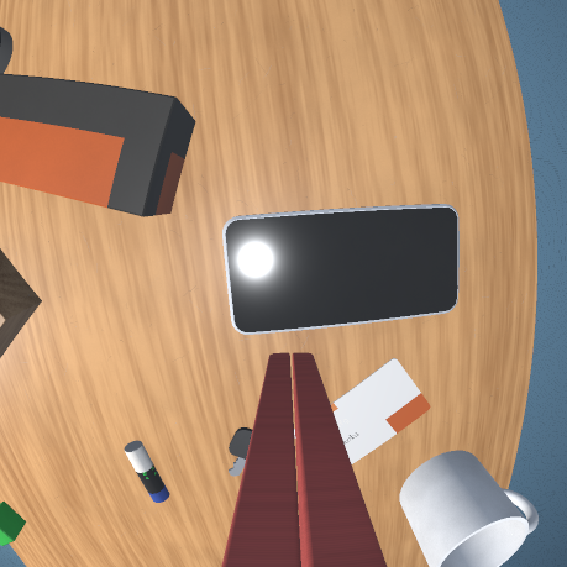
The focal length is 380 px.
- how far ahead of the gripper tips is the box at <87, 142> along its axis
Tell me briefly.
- About 5.3cm, forward only.
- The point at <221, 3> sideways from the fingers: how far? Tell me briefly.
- Best guess: 3.9cm left.
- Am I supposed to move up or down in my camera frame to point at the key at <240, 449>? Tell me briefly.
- Should be down.
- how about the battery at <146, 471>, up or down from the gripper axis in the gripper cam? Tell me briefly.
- Down, in the image.
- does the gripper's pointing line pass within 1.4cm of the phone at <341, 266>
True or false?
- False
